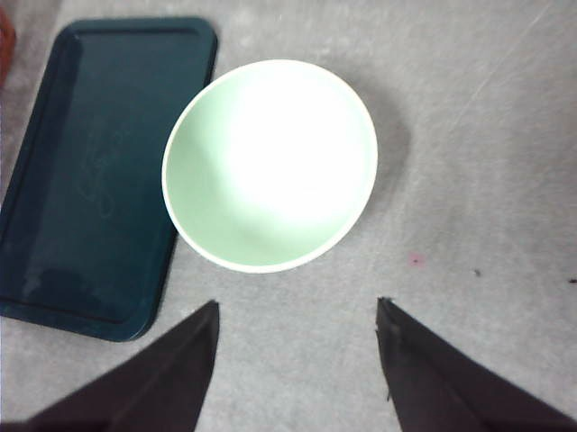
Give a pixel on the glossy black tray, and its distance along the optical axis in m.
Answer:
(93, 171), 0.335 m

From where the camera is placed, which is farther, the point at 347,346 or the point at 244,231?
the point at 244,231

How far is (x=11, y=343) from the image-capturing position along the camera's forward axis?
322 mm

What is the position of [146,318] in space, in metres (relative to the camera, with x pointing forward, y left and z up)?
(0.293, 0.107, -0.074)

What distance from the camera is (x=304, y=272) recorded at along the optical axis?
11.16 inches

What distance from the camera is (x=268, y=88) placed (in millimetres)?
283

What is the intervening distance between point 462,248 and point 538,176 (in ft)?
0.220

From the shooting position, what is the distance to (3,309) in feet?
1.057

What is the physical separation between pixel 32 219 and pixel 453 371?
1.175ft

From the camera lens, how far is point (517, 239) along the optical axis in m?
0.256

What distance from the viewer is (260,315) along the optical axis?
28.3 cm

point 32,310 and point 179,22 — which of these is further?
point 179,22

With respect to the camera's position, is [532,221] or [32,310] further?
[32,310]

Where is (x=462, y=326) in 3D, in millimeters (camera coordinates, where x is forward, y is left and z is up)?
(252, -103, -69)

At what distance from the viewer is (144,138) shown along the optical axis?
0.332 meters

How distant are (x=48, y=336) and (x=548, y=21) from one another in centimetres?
43.4

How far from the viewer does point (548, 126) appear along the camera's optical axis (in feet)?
0.877

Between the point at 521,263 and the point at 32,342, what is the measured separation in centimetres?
35.7
